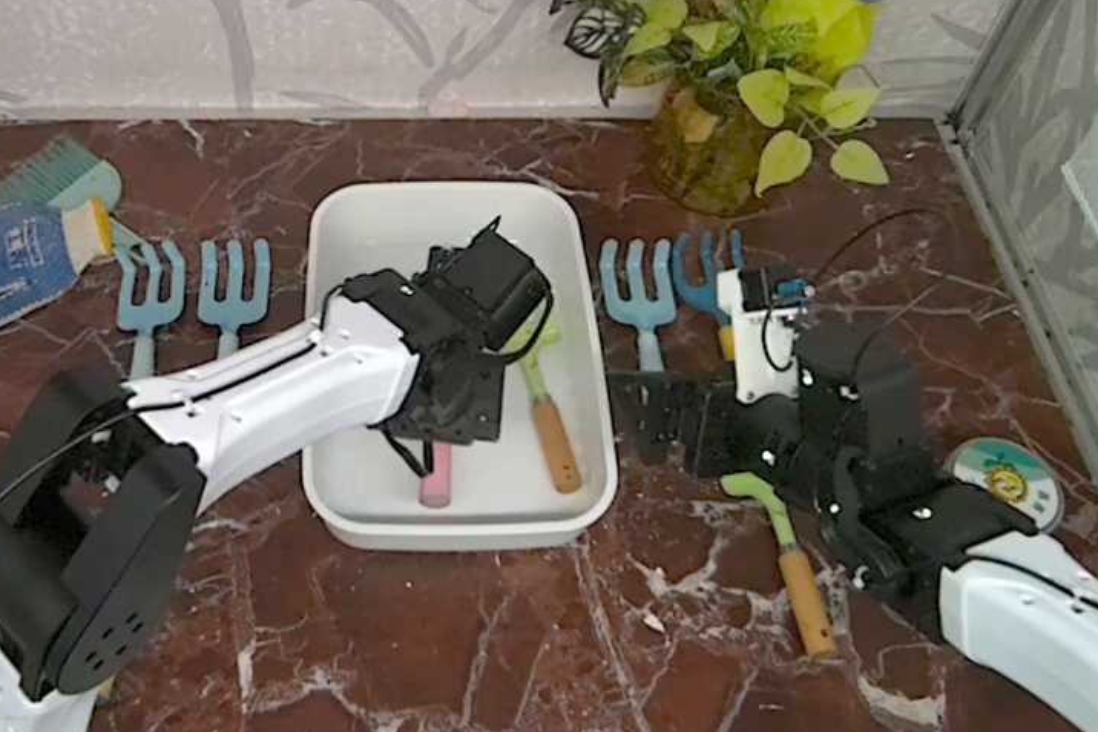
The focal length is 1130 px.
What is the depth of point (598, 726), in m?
0.834
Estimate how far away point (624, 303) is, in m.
1.074
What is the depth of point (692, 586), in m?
0.904
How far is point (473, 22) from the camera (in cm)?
118.4
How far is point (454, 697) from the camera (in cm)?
84.9
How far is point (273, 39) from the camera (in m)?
1.201
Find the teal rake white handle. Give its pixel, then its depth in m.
(151, 318), 1.062 m
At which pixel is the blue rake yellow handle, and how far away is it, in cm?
(683, 249), 109.6 cm
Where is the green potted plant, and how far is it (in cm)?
(752, 83), 94.5 cm
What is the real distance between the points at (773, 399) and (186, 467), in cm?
43.2
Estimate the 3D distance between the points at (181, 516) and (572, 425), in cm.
55.0
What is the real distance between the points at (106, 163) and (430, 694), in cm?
62.1
